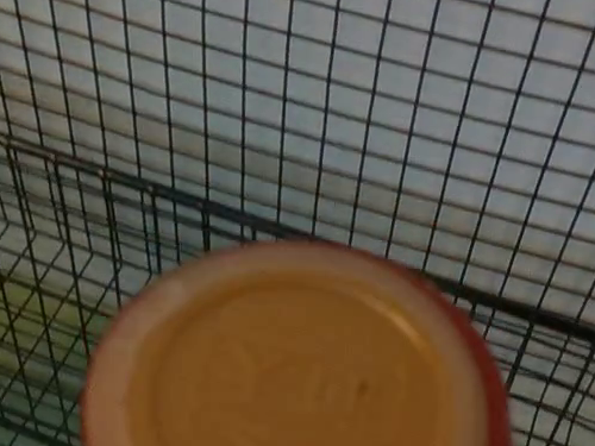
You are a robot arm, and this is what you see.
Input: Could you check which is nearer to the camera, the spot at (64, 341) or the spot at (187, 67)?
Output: spot at (187, 67)
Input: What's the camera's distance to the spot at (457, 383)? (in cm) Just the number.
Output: 7.7
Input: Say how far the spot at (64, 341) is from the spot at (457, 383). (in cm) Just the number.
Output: 40.9
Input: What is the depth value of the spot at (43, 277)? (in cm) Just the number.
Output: 47.5
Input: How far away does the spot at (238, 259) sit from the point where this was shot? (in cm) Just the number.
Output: 8.3
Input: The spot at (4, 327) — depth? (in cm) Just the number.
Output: 47.1
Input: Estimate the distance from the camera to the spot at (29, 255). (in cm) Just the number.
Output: 48.1
